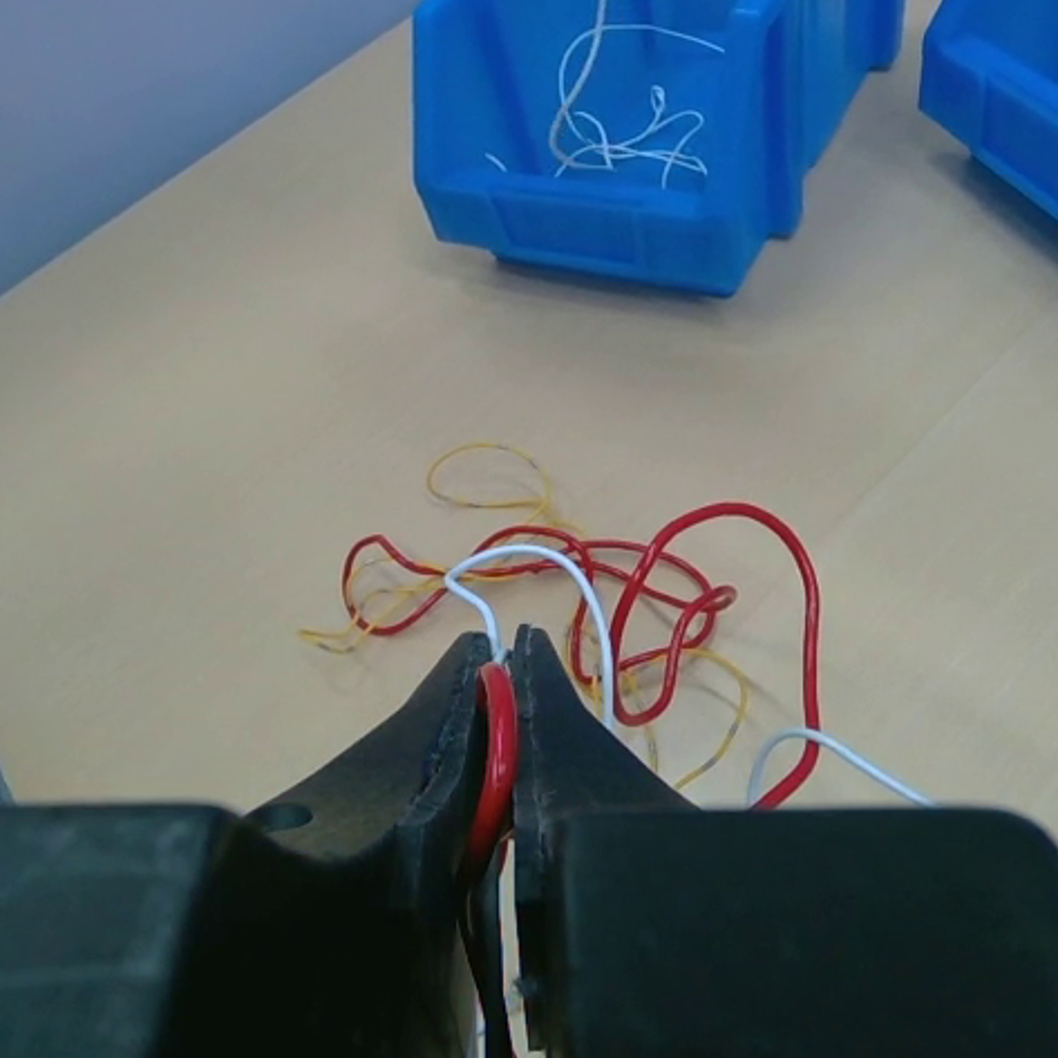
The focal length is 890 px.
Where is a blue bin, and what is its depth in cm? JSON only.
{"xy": [741, 83], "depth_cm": 30.1}
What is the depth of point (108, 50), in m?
0.57
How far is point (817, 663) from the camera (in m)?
0.27
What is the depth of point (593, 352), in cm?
37.7
